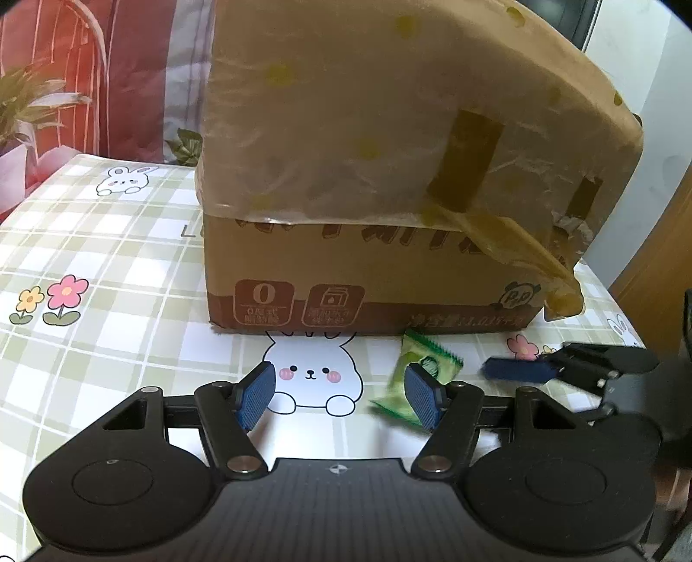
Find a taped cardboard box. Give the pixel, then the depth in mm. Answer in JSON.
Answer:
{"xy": [389, 173], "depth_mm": 141}

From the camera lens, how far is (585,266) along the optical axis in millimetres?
461

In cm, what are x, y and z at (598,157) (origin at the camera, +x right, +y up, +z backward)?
(16.8, 8.8, -14.4)

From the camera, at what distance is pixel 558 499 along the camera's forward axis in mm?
39

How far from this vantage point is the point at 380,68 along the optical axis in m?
0.103

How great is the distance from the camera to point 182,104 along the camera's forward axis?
45.8 centimetres

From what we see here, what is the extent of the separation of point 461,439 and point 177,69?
0.611 meters

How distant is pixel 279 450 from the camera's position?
6.54 inches

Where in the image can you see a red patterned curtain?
[87,65]

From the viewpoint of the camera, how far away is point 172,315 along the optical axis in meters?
0.209

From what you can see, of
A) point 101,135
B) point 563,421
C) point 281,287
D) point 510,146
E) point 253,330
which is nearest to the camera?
point 563,421

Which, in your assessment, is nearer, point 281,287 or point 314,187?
point 314,187

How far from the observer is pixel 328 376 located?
0.209m

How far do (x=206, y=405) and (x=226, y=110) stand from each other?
0.359ft

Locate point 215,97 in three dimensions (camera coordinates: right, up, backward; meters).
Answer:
(-0.049, 0.078, -0.105)

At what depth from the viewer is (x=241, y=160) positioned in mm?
126

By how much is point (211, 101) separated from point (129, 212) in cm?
23.4

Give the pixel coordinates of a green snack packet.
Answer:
[398, 385]

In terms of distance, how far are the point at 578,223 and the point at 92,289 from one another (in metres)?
0.375

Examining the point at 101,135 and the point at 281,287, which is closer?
the point at 281,287
